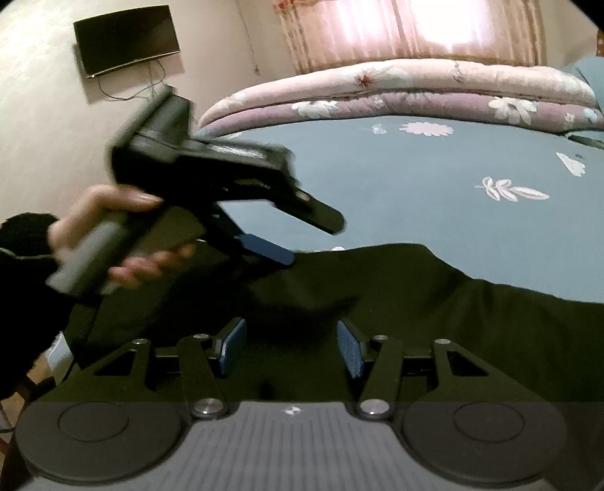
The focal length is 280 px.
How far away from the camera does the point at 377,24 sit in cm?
162.4

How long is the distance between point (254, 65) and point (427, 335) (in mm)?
2830

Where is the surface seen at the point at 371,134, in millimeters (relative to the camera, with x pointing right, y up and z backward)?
(206, 334, -676)

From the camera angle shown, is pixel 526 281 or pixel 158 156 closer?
pixel 158 156

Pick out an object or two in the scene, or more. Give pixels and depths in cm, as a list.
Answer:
- blue flowered bedsheet (434,177): 40.6 cm
- folded pink quilt (396,93): 79.0 cm

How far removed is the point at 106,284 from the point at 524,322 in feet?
1.001

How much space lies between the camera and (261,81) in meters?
2.341

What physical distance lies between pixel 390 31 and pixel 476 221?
7.545 feet

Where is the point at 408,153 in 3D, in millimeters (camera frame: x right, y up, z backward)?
(232, 217, -510)

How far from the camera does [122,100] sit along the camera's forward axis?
137.0 cm

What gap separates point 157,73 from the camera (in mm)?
1504

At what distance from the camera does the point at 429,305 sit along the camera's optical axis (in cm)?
21.0

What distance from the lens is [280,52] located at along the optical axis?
2227mm

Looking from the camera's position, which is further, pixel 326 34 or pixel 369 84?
pixel 326 34

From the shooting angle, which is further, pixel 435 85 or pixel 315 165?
pixel 435 85

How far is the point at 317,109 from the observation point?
0.966 meters

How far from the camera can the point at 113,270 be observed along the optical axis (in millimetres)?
160

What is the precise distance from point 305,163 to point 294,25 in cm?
241.8
